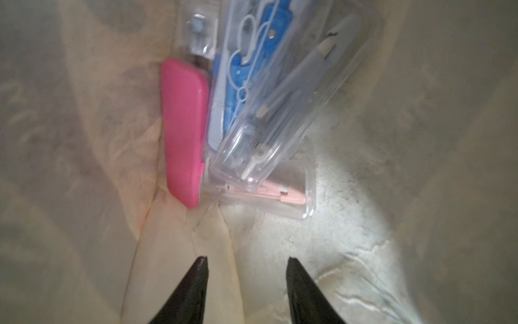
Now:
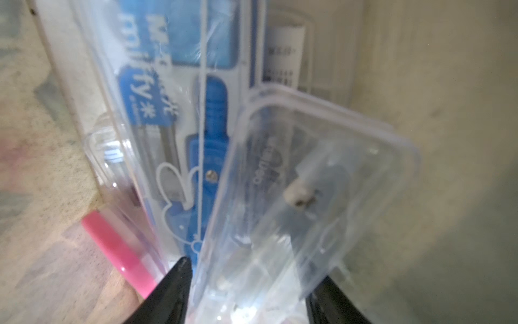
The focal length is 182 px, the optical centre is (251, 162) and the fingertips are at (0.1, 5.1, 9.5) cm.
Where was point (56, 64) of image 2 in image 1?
out of view
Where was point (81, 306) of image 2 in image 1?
[136, 126]
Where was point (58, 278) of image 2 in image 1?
[136, 91]
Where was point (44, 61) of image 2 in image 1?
out of view
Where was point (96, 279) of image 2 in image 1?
[149, 116]
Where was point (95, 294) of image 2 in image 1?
[144, 125]
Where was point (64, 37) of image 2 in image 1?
out of view
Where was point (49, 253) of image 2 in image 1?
[139, 70]
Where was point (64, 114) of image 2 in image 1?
out of view
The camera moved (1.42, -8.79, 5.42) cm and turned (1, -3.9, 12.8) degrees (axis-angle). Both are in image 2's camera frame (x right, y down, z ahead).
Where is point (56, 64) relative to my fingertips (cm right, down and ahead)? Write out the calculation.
Same point in image 1: out of view, so can't triangulate
Depth by eye ≈ 8.6 cm
Right of the camera ≈ -9.2 cm
Down from the camera ≈ -4.3 cm
Offset = (right, down, depth) - fingertips = (-9.2, -4.3, 8.6) - (0.1, 5.1, 9.5) = (-9.3, -9.4, -0.9) cm
Would the fingertips close on that exact spot? no
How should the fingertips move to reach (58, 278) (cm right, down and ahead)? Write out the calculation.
Same point in image 1: (136, 91)
Lens distortion: small, but non-square pixels can throw off triangulation
Depth by eye ≈ 10.8 cm
Right of the camera ≈ -11.5 cm
Down from the camera ≈ 6.5 cm
Offset = (right, down, depth) - fingertips = (-11.5, 6.5, 10.8) - (0.1, 5.1, 9.5) = (-11.6, 1.4, 1.3) cm
Would the fingertips close on that exact spot? no
